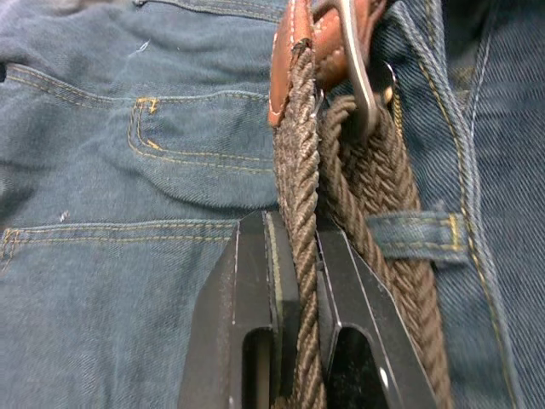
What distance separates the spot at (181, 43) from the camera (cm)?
The depth is 22.0cm.
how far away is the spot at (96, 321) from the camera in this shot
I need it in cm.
About 15.9cm.
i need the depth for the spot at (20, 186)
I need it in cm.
It's roughly 21.0cm from the lens.
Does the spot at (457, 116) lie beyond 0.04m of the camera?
yes
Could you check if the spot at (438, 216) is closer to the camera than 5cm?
no
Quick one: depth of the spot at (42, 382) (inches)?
6.2in from the camera.
